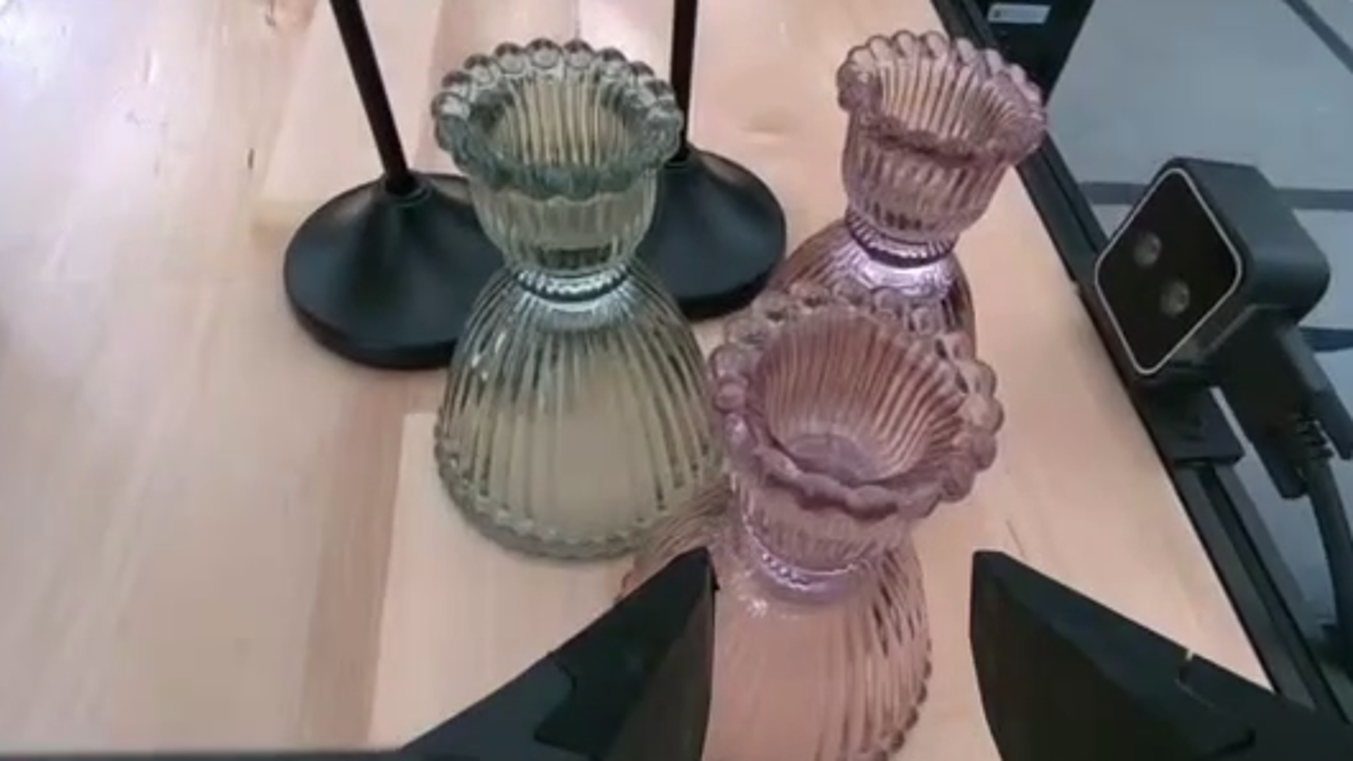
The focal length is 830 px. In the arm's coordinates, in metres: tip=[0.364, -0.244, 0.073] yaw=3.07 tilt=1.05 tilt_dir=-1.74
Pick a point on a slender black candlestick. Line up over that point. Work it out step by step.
Slender black candlestick: at (348, 21)
Going straight down, the gripper lands at: (778, 748)
Gap right in the image ~ -0.100 m
Gap up in the image ~ 0.120 m
Image right, in the arm's axes = (cos(yaw), sin(yaw)) = (cos(3.07), sin(3.07)) = (-0.997, 0.072)
Image up, in the arm's axes = (-sin(yaw), cos(yaw)) = (-0.072, -0.997)
Move = gap right * image right + gap up * image up = -0.100 * (-0.997, 0.072) + 0.120 * (-0.072, -0.997) = (0.091, -0.127) m
Target = tip + move = (0.364, -0.244) + (0.091, -0.127) = (0.455, -0.371) m
Length of the move = sqrt(0.091**2 + (-0.127)**2) = 0.156 m
Lined up to begin with (within 0.02 m)? 0.156 >= 0.02, so no
